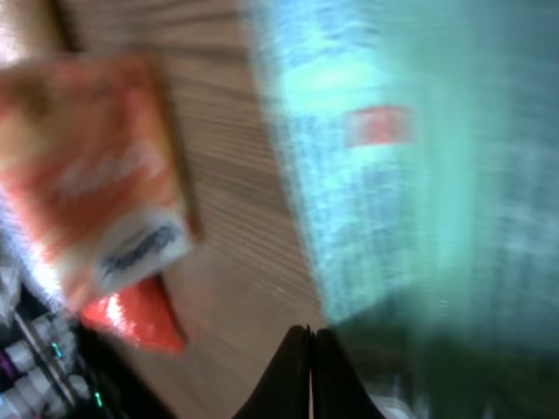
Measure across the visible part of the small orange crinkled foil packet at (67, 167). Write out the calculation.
Physical size ~ 7.2 cm
Edge pixels: (43, 62), (97, 297)
Size in pixels = sqrt((97 - 43)**2 + (297 - 62)**2) = 241 px
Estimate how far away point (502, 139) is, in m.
0.07
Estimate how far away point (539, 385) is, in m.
0.08
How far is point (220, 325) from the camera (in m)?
0.18
